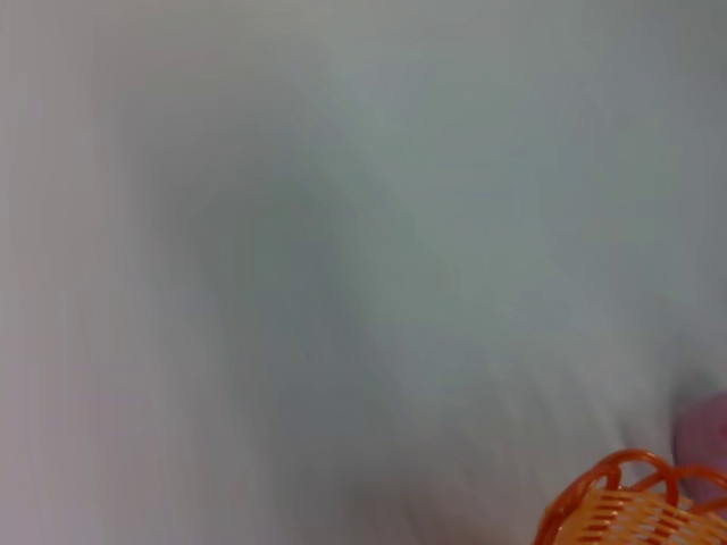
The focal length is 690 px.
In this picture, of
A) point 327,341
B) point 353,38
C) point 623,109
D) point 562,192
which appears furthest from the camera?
point 623,109

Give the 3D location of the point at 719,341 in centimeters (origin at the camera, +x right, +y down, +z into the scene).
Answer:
(20.4, 3.7, 39.3)

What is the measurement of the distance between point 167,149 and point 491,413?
163mm

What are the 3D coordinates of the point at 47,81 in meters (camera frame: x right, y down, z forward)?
(-0.106, -0.067, 0.240)

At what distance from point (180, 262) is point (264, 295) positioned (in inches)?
1.25

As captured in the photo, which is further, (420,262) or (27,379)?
(420,262)

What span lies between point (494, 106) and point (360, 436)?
207mm

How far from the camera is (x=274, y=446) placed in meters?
0.228

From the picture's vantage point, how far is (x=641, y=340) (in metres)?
0.355

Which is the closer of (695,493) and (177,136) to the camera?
(177,136)

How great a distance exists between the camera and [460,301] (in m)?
0.300

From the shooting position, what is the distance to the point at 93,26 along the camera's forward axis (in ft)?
0.850

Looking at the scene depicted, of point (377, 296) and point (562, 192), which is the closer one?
point (377, 296)

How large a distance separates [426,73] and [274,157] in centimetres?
11.5

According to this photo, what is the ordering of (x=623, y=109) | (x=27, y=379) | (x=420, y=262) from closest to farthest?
(x=27, y=379) → (x=420, y=262) → (x=623, y=109)

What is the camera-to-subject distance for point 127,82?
10.10 inches

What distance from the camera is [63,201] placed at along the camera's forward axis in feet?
0.737

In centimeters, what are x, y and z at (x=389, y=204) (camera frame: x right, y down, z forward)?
(1.5, -3.1, 30.0)

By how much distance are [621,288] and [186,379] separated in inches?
9.50

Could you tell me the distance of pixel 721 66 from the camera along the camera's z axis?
55.4cm

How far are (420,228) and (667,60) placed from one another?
310 millimetres

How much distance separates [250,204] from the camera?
0.262m

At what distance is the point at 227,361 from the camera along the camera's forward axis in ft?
0.759
